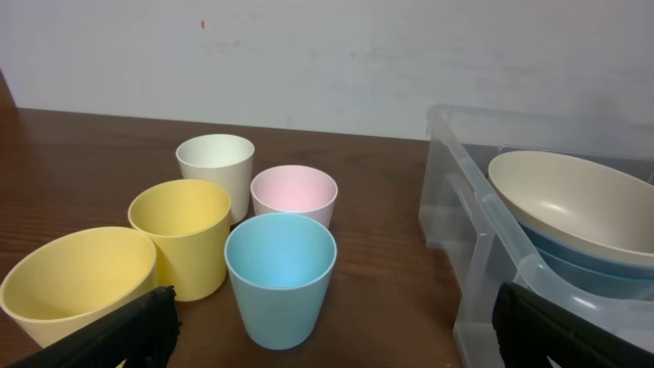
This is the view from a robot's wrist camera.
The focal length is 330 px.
Operator: Where along the depth axis is the surface at (206, 214), counting from the camera, in mm?
Robot: 302 mm
Operator: I want the depth gap: how far behind the surface at (281, 216) is the surface at (637, 77), in mm?
Robot: 290 mm
Operator: The surface at (355, 205) is how far from the surface at (611, 236), in mm?
Robot: 282 mm
Operator: If I'm looking through this camera, how far away is the surface at (611, 236), in mm?
Robot: 353 mm
Operator: Tell me how far into the scene the surface at (355, 205) sits, measured from the camera. In mm, please.
Robot: 425 mm
Operator: What's the length of the vector from the surface at (281, 216) to the surface at (206, 214), in mm?
Robot: 86 mm
